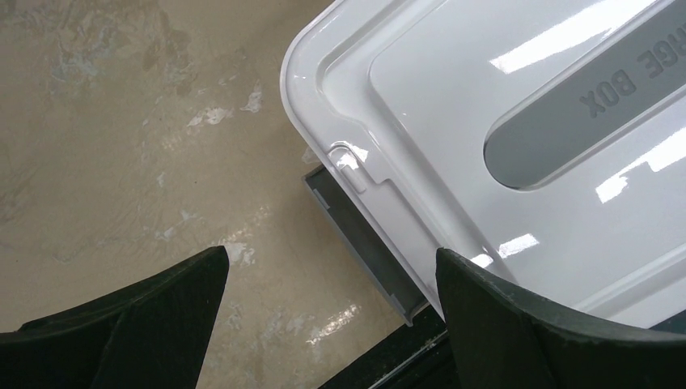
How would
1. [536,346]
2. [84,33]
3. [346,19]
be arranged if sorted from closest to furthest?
[536,346] < [346,19] < [84,33]

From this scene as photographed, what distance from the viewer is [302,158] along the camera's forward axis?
1.044 ft

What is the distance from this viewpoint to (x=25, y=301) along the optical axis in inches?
11.79

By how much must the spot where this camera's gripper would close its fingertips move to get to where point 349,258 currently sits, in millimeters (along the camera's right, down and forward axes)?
(9, 33, 177)

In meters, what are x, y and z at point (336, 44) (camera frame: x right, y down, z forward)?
(-0.005, -0.072, 0.166)

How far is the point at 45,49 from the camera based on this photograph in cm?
29.5

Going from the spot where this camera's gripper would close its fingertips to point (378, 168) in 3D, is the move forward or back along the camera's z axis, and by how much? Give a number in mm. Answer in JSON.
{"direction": "forward", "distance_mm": 22}

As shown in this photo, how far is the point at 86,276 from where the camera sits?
304mm

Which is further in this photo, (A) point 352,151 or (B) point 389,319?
(B) point 389,319

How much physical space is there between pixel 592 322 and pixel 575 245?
0.412ft

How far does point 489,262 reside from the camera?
0.579 feet

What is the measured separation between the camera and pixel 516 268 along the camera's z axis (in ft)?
0.580

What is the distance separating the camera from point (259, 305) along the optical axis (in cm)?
31.9

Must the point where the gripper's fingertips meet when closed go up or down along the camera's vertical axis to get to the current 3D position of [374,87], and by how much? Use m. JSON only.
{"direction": "up", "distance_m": 0.077}

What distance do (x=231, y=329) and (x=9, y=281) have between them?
0.632 feet

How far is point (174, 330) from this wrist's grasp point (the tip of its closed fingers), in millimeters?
65

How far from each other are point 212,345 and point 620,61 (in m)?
0.361

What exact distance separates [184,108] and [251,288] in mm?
172

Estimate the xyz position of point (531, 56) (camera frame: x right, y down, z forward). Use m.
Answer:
(0.092, -0.070, 0.174)

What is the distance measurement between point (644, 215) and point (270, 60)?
29.1 centimetres

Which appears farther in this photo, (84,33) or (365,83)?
(84,33)

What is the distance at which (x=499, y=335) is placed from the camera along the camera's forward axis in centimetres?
8.6

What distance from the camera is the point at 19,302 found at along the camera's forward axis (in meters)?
0.299

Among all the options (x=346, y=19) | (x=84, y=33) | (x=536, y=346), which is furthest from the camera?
(x=84, y=33)

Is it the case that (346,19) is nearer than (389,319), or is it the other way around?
(346,19)

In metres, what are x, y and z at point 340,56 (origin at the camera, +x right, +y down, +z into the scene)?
(-0.003, -0.067, 0.168)

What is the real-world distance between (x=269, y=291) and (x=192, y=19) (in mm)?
251
